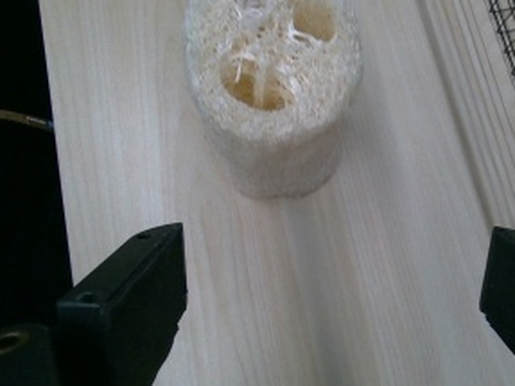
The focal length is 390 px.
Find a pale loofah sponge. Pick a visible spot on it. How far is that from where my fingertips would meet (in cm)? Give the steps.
Where the fingertips would meet: at (326, 238), depth ≈ 11.2 cm
Pale loofah sponge: at (273, 61), depth ≈ 12.3 cm
Ahead = object depth − fingertip depth = 12.3 − 11.2 = 1.1 cm
Right of the fingertips ≈ -1.6 cm
Down from the fingertips ≈ -5.5 cm
Straight-line distance = √(ahead² + right² + down²) = √(1.1² + (-1.6)² + (-5.5)²) = 5.8 cm
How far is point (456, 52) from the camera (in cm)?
21.2
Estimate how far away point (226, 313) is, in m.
0.187
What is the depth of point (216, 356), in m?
0.183
